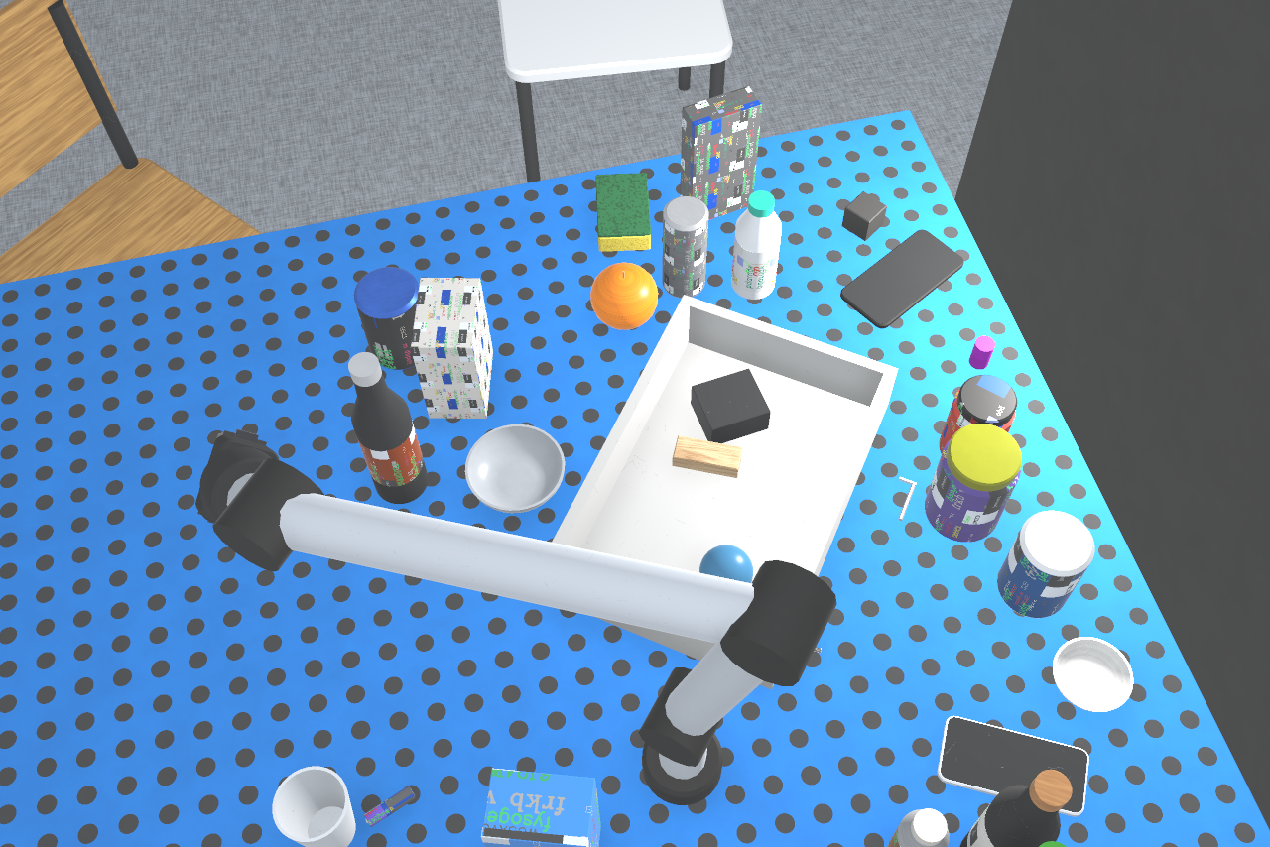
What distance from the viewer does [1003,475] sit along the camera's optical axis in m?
1.33

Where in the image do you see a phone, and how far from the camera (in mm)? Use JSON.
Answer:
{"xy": [902, 279], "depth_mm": 1615}

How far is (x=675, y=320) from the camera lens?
1502 mm

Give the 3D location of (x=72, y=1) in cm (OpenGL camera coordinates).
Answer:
(-140.6, 105.6, -327.8)

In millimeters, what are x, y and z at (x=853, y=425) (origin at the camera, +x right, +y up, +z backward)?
(252, -3, -1509)

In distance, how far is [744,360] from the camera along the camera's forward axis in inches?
61.20

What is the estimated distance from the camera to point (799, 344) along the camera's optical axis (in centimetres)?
148.4

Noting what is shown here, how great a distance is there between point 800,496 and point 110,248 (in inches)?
55.18

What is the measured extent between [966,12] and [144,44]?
6.608ft

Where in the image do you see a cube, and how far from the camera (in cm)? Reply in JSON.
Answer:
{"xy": [864, 215], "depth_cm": 163.1}

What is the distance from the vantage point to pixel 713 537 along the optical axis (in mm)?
1435

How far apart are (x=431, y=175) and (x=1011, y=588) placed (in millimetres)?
1951

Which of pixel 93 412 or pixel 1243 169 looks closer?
pixel 1243 169

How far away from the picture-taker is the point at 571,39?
99.28 inches

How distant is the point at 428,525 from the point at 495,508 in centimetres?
44.8

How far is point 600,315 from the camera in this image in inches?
61.14

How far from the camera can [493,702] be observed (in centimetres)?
134.0

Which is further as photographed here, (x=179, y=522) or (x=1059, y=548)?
(x=179, y=522)

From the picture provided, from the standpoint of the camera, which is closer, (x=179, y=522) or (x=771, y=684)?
(x=771, y=684)
